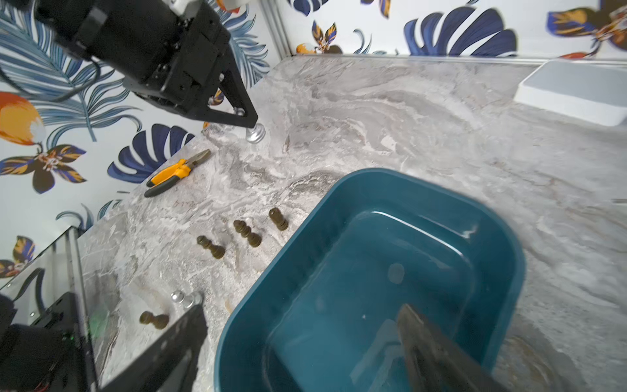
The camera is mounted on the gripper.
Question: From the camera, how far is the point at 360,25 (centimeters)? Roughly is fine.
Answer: 55 cm

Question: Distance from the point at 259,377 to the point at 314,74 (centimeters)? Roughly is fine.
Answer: 57 cm

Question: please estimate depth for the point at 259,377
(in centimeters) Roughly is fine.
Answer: 21 cm

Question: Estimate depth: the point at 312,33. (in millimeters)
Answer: 657 mm

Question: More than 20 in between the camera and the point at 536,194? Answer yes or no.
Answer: no

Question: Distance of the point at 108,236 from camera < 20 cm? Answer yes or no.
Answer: no

